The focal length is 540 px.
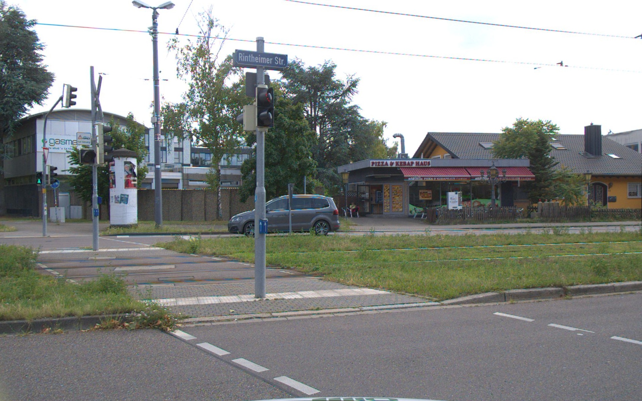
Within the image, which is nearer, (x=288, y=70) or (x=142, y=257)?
(x=288, y=70)

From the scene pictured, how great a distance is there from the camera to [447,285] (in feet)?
27.8

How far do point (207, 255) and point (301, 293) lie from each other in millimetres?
7352

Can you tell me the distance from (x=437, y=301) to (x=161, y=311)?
3719 mm

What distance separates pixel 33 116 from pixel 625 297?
4997 centimetres

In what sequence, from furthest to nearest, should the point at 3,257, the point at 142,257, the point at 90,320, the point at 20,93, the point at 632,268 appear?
the point at 20,93 > the point at 142,257 > the point at 3,257 > the point at 632,268 > the point at 90,320

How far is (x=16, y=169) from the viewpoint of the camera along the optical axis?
173ft

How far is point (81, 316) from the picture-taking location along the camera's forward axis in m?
6.15

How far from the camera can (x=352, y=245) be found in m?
16.3

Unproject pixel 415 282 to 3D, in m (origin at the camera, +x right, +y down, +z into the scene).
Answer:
(1.45, 1.32, 8.75)

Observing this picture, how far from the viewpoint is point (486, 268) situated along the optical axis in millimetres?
10626

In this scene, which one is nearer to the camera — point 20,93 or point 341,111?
point 20,93

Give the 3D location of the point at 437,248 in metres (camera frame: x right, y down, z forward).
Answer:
(3.23, 1.42, 15.67)

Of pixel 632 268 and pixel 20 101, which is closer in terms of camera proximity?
pixel 632 268

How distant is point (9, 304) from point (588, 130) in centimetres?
5061

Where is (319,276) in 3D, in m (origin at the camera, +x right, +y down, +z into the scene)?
(-0.13, 1.49, 10.65)

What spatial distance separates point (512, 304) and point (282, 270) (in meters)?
5.11

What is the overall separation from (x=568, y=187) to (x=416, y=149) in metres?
19.5

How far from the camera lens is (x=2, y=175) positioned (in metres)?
48.4

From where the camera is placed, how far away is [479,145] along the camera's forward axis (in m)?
48.3

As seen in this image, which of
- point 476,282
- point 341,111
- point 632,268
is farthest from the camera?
point 341,111

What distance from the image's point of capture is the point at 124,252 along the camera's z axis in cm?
1539

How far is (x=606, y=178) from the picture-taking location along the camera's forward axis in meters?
45.2
